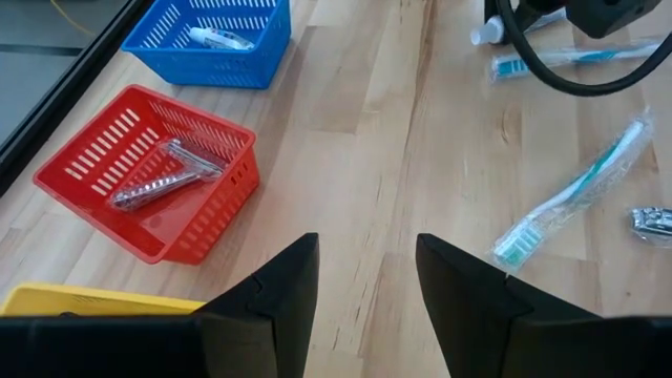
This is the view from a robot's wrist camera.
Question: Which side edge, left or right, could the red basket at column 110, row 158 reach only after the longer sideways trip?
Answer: right

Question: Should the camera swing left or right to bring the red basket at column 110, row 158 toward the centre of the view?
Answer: left

